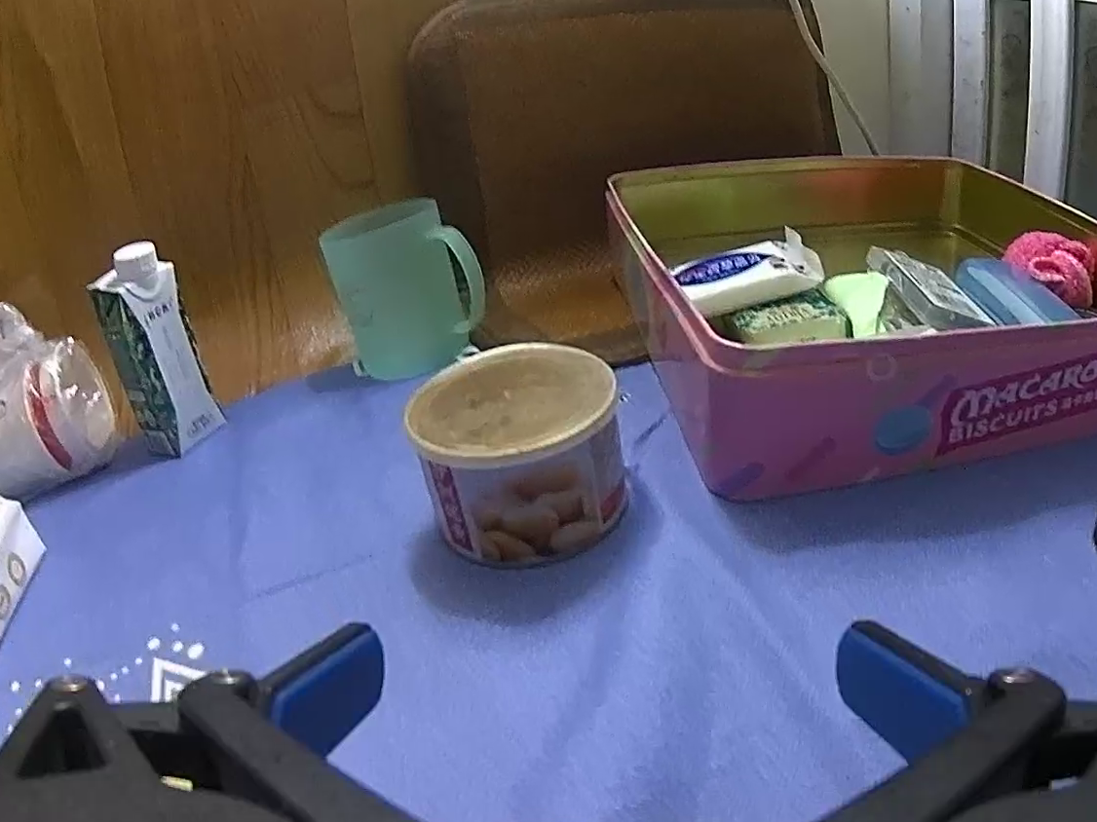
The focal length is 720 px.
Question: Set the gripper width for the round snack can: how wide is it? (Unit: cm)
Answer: 7.2 centimetres

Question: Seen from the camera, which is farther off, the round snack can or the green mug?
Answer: the green mug

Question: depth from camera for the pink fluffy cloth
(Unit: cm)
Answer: 37.2 centimetres

